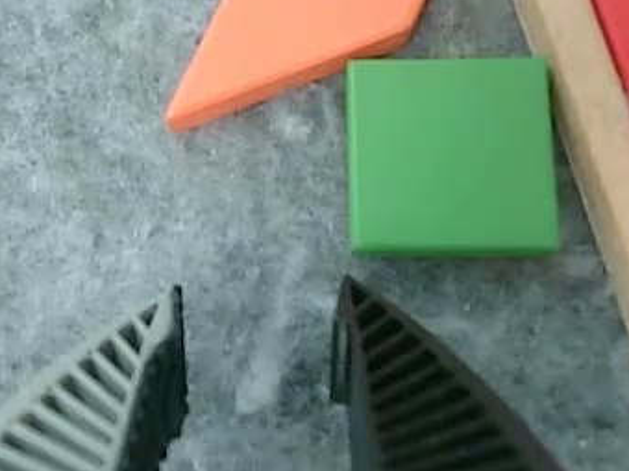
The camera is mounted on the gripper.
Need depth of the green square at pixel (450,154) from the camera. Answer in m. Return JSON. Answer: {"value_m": 0.144}
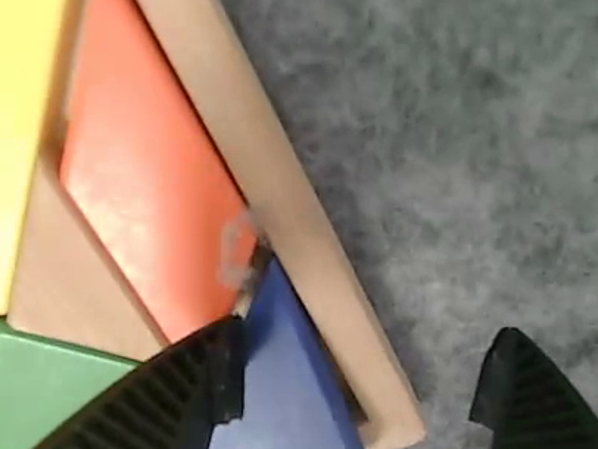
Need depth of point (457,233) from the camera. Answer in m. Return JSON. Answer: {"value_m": 0.125}
